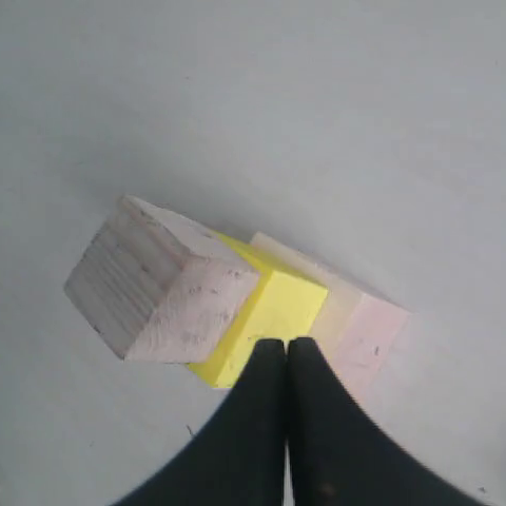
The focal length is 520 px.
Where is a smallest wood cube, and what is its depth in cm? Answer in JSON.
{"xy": [158, 285], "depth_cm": 19.4}
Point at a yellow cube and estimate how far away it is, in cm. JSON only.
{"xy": [283, 306], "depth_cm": 24.7}
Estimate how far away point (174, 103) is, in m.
0.502
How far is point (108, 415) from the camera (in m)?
0.444
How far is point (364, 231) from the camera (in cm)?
36.8
